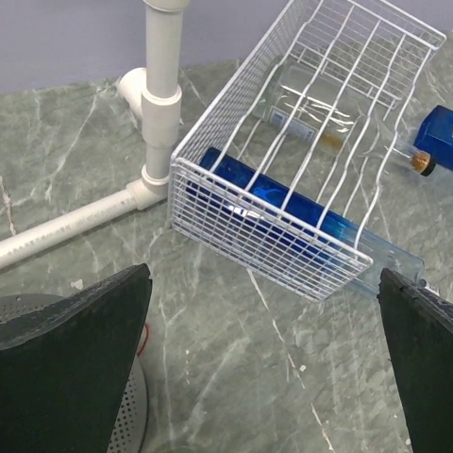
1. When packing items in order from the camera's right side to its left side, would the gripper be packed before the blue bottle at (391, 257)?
No
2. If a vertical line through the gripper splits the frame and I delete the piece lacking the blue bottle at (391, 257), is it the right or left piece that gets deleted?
Left
